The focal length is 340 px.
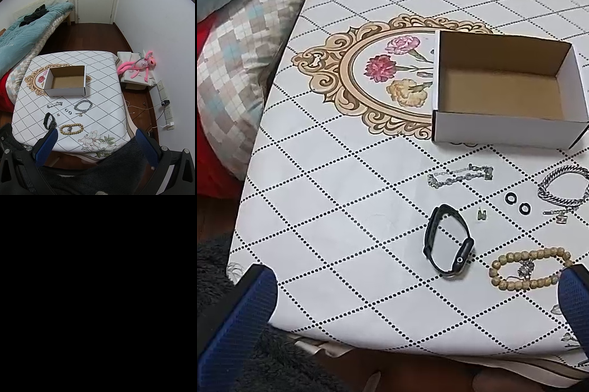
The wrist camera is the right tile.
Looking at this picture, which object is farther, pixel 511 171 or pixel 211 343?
pixel 511 171

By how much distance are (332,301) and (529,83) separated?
0.377 meters

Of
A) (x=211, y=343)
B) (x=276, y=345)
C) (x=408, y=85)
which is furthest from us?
(x=408, y=85)

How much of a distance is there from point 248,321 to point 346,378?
75.8cm

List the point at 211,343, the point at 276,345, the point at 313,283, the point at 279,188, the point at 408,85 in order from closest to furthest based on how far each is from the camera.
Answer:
1. the point at 211,343
2. the point at 276,345
3. the point at 313,283
4. the point at 279,188
5. the point at 408,85

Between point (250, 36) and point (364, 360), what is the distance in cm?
71.3

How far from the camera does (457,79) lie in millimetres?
436

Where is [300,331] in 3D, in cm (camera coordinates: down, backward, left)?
(15.4, -35.7, 10.6)

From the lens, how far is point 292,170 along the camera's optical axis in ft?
1.364

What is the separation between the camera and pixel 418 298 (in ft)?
1.178

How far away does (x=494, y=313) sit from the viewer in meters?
0.346

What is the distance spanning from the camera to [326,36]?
480mm

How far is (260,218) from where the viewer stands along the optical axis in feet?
1.311

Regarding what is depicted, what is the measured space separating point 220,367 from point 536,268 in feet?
1.154

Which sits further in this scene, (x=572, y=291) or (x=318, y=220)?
(x=318, y=220)

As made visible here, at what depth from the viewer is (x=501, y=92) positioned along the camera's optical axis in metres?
0.425

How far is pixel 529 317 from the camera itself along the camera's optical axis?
341 mm

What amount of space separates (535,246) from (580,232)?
6.2 centimetres

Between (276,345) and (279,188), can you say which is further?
(279,188)

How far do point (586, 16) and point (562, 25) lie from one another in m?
0.069

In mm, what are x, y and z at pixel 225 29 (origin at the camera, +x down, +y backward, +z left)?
(-262, -460, 278)

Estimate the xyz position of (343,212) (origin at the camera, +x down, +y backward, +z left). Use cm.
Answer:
(2.0, -39.5, 5.8)

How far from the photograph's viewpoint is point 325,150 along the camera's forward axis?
421 mm
